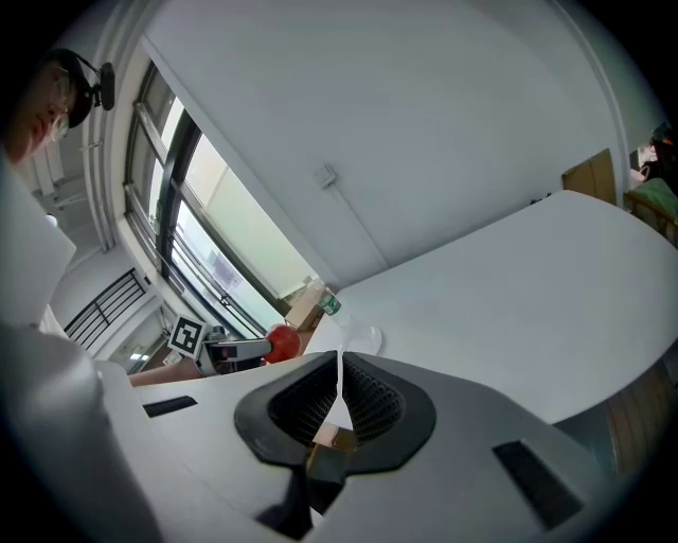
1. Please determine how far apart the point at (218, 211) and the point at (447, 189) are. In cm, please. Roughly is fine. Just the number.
177
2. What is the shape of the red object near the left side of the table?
Round.
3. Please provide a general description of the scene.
The photo shows an indoor room with plain walls, large dark-framed windows and a broad white surface, seen through a wide-angle lens from behind a gripper. Several items are located near the window side of the surface, and a person wearing glasses and a dark cap is partly visible at the upper left.
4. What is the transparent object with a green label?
A plastic bottle.
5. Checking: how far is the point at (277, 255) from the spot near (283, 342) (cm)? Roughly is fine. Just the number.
120
